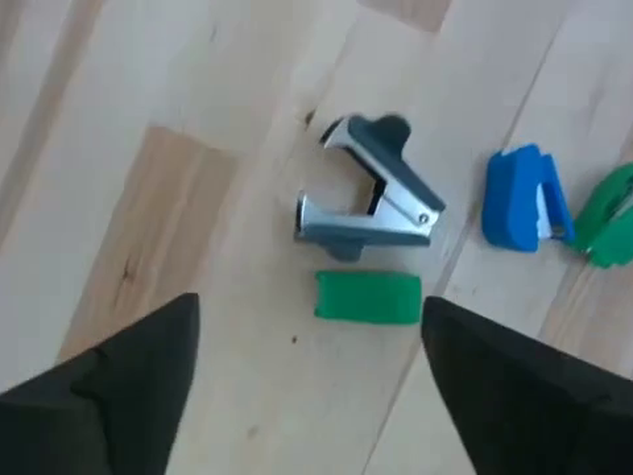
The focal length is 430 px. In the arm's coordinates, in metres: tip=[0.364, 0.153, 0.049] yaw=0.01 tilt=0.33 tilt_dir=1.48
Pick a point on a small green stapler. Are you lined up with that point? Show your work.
Small green stapler: at (628, 210)
Spot straight below the gripper: (295, 282)
Offset right in the image: about 0.118 m
Offset up in the image: about 0.028 m
Image right, in the arm's axes = (cos(yaw), sin(yaw)) = (cos(0.01), sin(0.01)) = (1.000, 0.010)
Image up, in the arm's axes = (-sin(yaw), cos(yaw)) = (-0.010, 1.000)
Move = offset right * image right + offset up * image up = 0.118 * (1.000, 0.010) + 0.028 * (-0.010, 1.000) = (0.118, 0.029) m
Target = tip + move = (0.364, 0.153) + (0.118, 0.029) = (0.482, 0.182) m
Distance to move = sqrt(0.118^2 + 0.029^2) = 0.122 m
Lined up (within 0.02 m)? 0.122 >= 0.02, so no
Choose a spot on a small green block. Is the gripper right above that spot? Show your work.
Small green block: at (368, 296)
Spot straight below the gripper: (295, 282)
Offset right in the image: about 0.024 m
Offset up in the image: about -0.002 m
Image right, in the arm's axes = (cos(yaw), sin(yaw)) = (cos(0.01), sin(0.01)) = (1.000, 0.010)
Image up, in the arm's axes = (-sin(yaw), cos(yaw)) = (-0.010, 1.000)
Move = offset right * image right + offset up * image up = 0.024 * (1.000, 0.010) + (-0.002) * (-0.010, 1.000) = (0.024, -0.002) m
Target = tip + move = (0.364, 0.153) + (0.024, -0.002) = (0.388, 0.151) m
Distance to move = sqrt(0.024^2 + (-0.002)^2) = 0.024 m
Lined up (within 0.02 m)? 0.024 >= 0.02, so no
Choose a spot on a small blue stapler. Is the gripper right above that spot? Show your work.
Small blue stapler: at (525, 198)
Spot straight below the gripper: (295, 282)
Offset right in the image: about 0.082 m
Offset up in the image: about 0.032 m
Image right, in the arm's axes = (cos(yaw), sin(yaw)) = (cos(0.01), sin(0.01)) = (1.000, 0.010)
Image up, in the arm's axes = (-sin(yaw), cos(yaw)) = (-0.010, 1.000)
Move = offset right * image right + offset up * image up = 0.082 * (1.000, 0.010) + 0.032 * (-0.010, 1.000) = (0.082, 0.033) m
Target = tip + move = (0.364, 0.153) + (0.082, 0.033) = (0.446, 0.186) m
Distance to move = sqrt(0.082^2 + 0.033^2) = 0.088 m
Lined up (within 0.02 m)? 0.088 >= 0.02, so no
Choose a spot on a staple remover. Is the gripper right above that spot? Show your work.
Staple remover: at (401, 198)
Spot straight below the gripper: (295, 282)
Offset right in the image: about 0.037 m
Offset up in the image: about 0.033 m
Image right, in the arm's axes = (cos(yaw), sin(yaw)) = (cos(0.01), sin(0.01)) = (1.000, 0.010)
Image up, in the arm's axes = (-sin(yaw), cos(yaw)) = (-0.010, 1.000)
Move = offset right * image right + offset up * image up = 0.037 * (1.000, 0.010) + 0.033 * (-0.010, 1.000) = (0.037, 0.033) m
Target = tip + move = (0.364, 0.153) + (0.037, 0.033) = (0.401, 0.186) m
Distance to move = sqrt(0.037^2 + 0.033^2) = 0.050 m
Lined up (within 0.02 m)? 0.050 >= 0.02, so no
